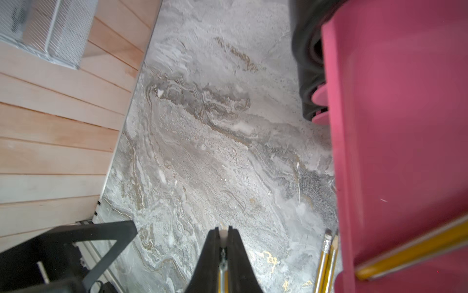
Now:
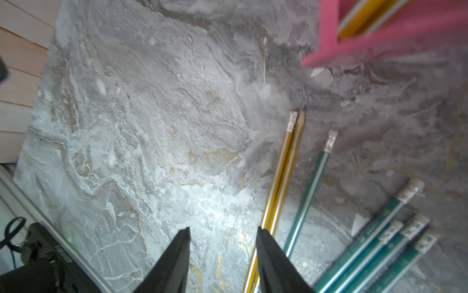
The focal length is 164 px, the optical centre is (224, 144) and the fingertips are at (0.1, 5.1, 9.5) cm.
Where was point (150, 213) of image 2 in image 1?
out of view
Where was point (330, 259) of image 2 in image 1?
out of view
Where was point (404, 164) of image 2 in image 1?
out of view
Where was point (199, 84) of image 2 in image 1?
[244, 191]
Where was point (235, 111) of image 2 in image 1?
[275, 220]
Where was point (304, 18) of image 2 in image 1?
[331, 152]
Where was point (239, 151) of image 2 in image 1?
[281, 257]
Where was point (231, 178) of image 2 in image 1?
[275, 281]
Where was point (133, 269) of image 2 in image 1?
out of view
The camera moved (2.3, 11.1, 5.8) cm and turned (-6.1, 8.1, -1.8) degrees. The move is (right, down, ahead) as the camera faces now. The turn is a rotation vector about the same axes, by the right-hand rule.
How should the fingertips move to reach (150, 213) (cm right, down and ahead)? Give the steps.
In image 1: out of view, so can't triangulate
Depth by eye ~ 22.0 cm
Right of the camera ~ -10.0 cm
Down from the camera ~ 8.6 cm
Offset = (right, down, depth) - fingertips = (-10.0, 8.6, 22.0) - (0.1, 5.1, 9.5) = (-10.1, 3.5, 12.5) cm
If I closed now, would that point be between the fingertips? no
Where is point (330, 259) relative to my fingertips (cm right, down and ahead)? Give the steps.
In image 1: out of view, so can't triangulate
Depth by eye ~ 14.5 cm
Right of the camera ~ 9.4 cm
Down from the camera ~ 9.5 cm
Offset = (right, down, depth) - fingertips = (9.4, 9.5, 14.5) - (0.1, 5.1, 9.5) = (9.3, 4.4, 5.0) cm
If I closed now, would that point be between the fingertips? no
